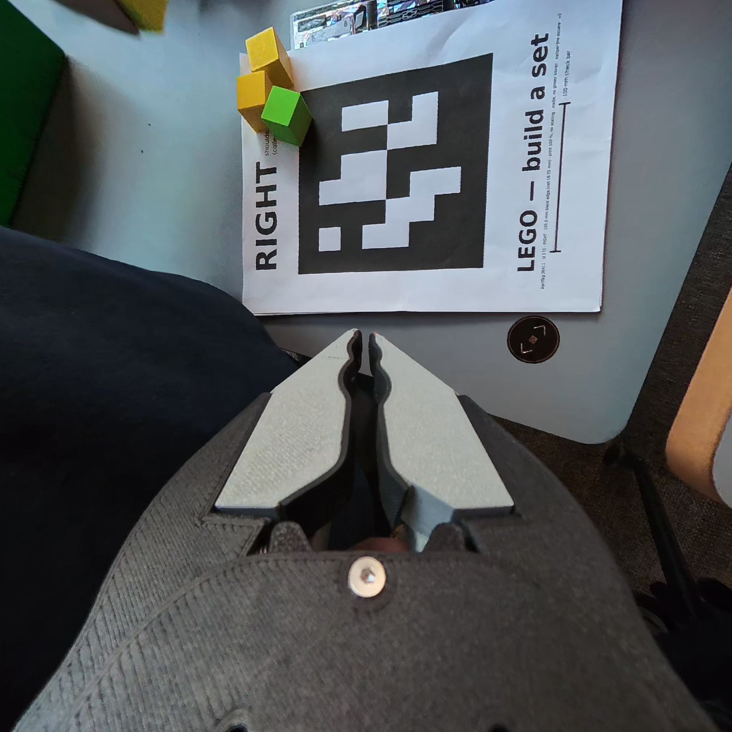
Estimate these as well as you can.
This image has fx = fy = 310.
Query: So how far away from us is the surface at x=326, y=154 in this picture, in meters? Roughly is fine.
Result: 0.25m
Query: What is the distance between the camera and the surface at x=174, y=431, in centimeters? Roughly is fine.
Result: 14cm
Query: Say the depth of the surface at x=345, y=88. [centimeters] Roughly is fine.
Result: 25cm
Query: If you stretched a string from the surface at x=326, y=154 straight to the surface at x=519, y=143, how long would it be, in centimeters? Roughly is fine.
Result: 15cm
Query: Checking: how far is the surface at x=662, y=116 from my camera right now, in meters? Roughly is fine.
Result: 0.20m
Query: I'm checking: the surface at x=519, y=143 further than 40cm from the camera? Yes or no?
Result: no
